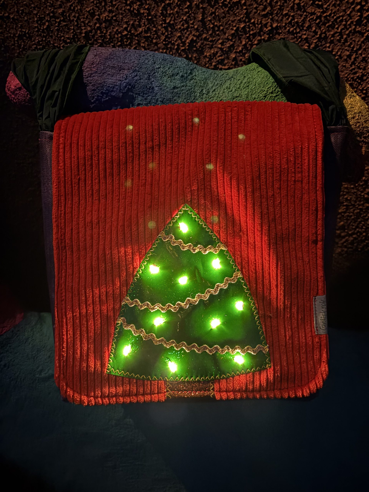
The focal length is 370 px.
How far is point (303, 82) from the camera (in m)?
0.420
